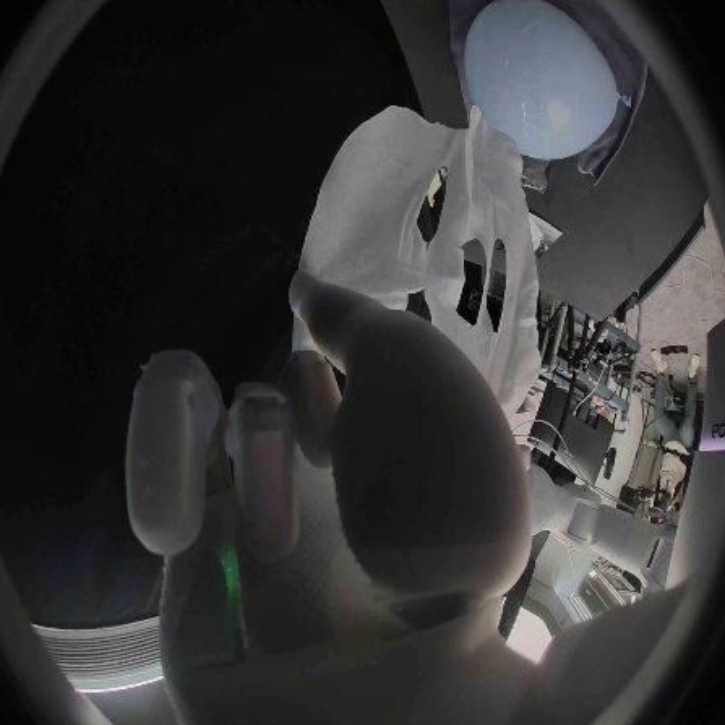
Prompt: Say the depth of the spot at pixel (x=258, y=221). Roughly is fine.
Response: It's 44 cm away.

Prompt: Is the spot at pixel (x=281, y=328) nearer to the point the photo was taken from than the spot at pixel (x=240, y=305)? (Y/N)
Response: N

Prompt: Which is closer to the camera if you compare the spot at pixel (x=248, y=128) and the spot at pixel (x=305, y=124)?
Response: Closer: the spot at pixel (x=248, y=128)

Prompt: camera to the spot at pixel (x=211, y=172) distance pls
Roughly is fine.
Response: About 32 cm from the camera.

